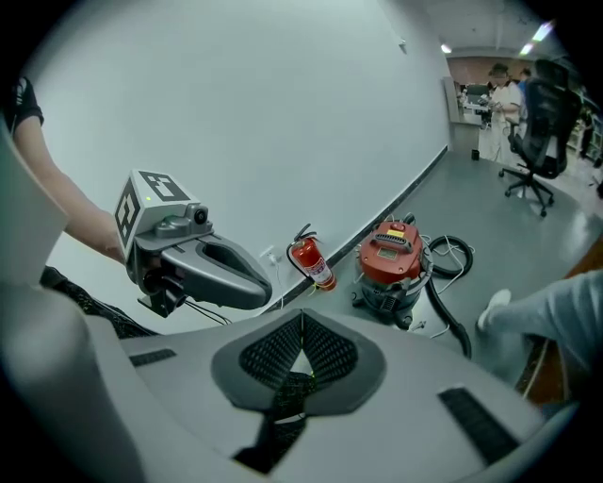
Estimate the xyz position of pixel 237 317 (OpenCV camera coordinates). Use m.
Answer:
(-0.421, 0.513, 0.819)

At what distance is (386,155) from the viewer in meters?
0.801

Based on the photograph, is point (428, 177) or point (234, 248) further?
point (428, 177)

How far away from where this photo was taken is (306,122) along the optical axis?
51.8 cm

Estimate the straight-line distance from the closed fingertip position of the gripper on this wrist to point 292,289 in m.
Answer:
0.855

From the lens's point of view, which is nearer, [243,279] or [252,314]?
[243,279]

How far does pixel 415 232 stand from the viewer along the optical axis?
0.437 meters

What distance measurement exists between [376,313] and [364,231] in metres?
0.567

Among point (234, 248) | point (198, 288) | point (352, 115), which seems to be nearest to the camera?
point (198, 288)

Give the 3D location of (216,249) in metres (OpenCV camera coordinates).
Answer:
(-0.101, 0.012, 0.152)

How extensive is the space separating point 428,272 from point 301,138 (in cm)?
73.4

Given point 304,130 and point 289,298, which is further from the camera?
point 289,298

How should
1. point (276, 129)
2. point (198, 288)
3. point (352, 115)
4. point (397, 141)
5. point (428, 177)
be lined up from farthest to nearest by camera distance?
point (428, 177) → point (397, 141) → point (352, 115) → point (276, 129) → point (198, 288)

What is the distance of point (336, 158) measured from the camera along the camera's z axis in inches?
25.98

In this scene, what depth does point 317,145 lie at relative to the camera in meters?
0.591

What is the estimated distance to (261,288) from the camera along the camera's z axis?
0.396ft

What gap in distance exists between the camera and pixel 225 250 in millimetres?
157

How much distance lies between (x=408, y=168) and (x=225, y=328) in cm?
147.7

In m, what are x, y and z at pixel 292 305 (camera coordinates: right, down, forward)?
(-0.064, 0.453, 0.925)

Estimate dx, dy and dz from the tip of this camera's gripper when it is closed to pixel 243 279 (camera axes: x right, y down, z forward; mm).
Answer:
(-44, -18, 10)

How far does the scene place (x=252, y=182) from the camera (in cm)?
54.4

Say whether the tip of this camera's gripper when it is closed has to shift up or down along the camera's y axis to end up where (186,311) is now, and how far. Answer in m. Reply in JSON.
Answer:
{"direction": "down", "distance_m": 0.366}

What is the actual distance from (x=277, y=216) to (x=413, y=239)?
565 mm

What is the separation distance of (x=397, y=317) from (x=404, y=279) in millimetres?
319

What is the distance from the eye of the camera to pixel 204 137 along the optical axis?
15.20 inches

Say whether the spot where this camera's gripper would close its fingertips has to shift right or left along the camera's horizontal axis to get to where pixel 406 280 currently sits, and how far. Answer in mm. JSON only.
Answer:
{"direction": "right", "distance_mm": 337}

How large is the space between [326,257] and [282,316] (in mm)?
861
